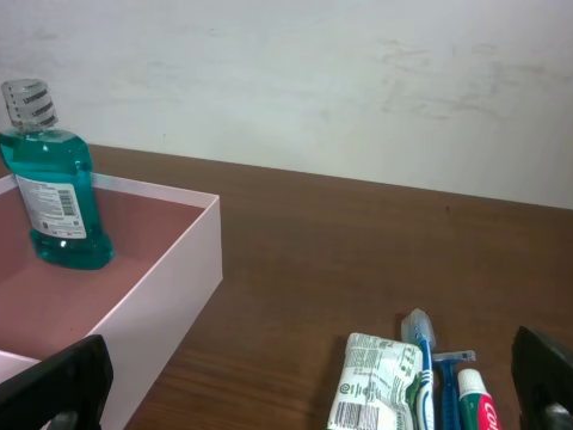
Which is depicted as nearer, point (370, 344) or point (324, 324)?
point (370, 344)

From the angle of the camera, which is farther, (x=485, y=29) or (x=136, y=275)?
(x=485, y=29)

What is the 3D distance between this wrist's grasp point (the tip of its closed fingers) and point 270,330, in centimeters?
24.4

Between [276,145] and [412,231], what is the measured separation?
257 millimetres

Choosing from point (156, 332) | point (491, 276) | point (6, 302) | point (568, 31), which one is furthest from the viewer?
point (568, 31)

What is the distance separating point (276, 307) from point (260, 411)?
104 millimetres

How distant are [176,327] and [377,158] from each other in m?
0.416

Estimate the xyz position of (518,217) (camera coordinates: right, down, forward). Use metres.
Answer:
(0.331, 0.004, 0.541)

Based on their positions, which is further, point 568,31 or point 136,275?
point 568,31

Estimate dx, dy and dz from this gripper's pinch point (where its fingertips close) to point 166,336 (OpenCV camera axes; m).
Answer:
(-0.089, 0.054, 0.188)

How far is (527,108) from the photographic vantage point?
1.719 ft

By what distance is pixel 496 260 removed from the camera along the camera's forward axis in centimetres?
44.3

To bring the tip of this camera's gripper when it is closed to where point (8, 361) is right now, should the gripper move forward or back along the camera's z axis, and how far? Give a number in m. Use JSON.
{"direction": "forward", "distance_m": 0.091}

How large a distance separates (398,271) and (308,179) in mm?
244

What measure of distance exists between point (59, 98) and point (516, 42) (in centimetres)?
70.6

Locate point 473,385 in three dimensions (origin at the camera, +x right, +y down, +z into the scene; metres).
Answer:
(0.131, 0.119, 0.267)

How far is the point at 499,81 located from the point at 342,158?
0.242 m

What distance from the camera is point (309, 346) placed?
317 millimetres

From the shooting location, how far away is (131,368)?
0.789 ft

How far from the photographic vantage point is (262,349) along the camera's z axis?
12.26 inches

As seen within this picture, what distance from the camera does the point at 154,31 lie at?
578 millimetres

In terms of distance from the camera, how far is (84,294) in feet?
1.164

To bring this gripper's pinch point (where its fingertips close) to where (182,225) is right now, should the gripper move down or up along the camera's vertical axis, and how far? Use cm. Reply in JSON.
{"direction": "up", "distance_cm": 2.5}

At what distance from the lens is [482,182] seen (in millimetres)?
584

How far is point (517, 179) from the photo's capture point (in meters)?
0.572

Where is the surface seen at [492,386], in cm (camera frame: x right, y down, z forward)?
(15.9, 13.2, 29.2)

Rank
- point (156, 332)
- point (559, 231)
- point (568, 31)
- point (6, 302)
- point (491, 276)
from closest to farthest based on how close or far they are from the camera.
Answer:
point (156, 332), point (6, 302), point (491, 276), point (568, 31), point (559, 231)
